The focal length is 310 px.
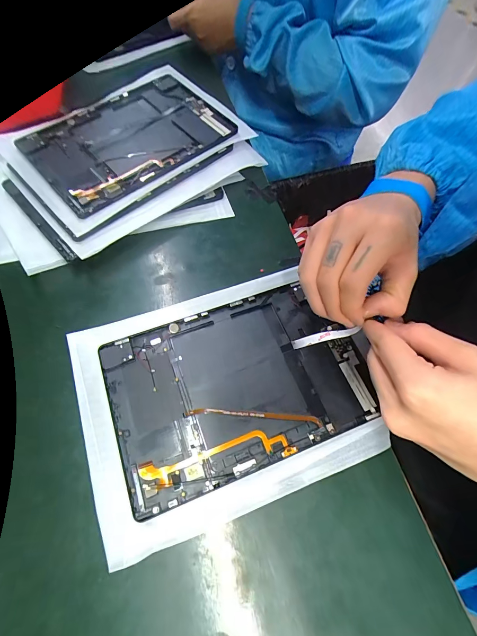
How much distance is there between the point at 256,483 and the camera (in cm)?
25.9

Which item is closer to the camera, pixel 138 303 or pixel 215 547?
pixel 215 547

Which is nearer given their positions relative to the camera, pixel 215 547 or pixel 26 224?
pixel 215 547

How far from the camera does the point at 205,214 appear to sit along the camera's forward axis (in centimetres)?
38.3

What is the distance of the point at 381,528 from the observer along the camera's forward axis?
254mm

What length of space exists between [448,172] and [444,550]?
396 millimetres

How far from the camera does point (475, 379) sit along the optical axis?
0.602 feet

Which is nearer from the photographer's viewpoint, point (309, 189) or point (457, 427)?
point (457, 427)

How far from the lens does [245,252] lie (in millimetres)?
362

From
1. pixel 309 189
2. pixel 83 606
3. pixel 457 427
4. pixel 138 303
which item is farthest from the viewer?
pixel 309 189

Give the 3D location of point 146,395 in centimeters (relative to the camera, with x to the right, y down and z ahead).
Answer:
(-8.5, 7.1, 28.9)

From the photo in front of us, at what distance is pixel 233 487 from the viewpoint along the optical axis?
0.255 m

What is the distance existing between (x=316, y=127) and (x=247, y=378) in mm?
592

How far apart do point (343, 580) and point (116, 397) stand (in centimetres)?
23.4

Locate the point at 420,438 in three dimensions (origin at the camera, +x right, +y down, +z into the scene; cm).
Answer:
(11.3, 7.5, 19.5)

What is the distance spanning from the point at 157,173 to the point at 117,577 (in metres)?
0.393

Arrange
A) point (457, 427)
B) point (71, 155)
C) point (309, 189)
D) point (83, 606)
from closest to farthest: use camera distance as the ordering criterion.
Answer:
point (457, 427), point (83, 606), point (71, 155), point (309, 189)

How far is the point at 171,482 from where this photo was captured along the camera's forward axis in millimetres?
254

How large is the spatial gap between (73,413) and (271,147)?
629 millimetres

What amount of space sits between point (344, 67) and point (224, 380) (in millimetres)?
513

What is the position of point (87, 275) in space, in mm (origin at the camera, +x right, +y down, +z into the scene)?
(-162, -45, 336)

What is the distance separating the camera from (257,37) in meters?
0.494

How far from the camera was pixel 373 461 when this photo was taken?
0.272 metres
